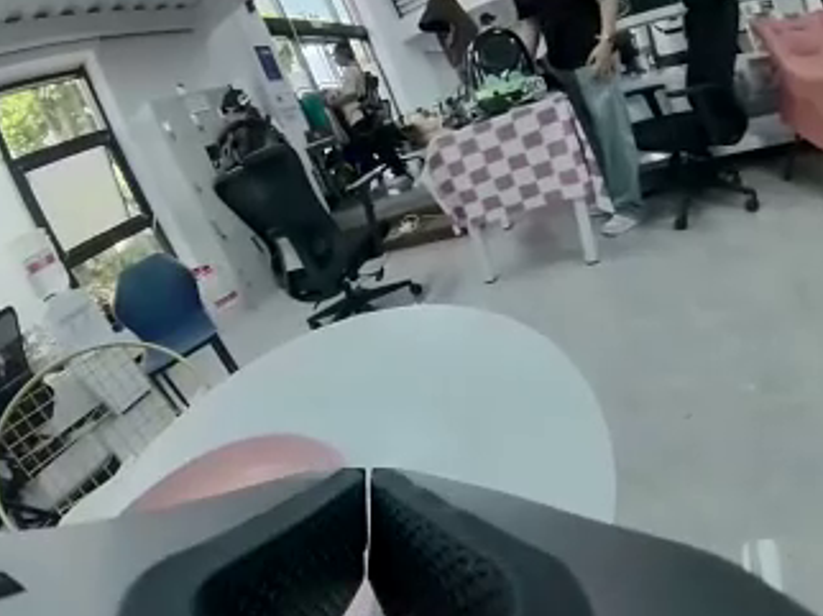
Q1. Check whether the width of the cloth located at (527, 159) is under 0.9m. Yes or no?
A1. Yes

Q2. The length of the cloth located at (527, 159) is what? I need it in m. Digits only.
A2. 0.67

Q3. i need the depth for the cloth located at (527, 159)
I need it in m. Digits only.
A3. 1.48

